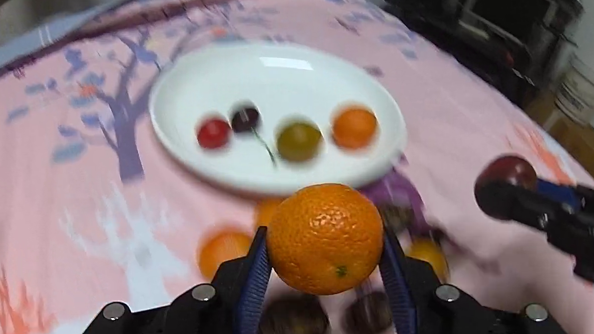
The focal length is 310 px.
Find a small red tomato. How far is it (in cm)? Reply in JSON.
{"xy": [213, 134], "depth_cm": 24.5}
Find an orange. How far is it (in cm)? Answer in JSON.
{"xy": [324, 232], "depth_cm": 9.9}
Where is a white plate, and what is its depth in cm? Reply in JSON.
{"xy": [288, 82], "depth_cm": 36.8}
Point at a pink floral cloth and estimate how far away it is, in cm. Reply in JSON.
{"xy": [80, 212], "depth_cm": 18.6}
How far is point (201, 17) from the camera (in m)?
0.500
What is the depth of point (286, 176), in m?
0.255
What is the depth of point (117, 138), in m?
0.250
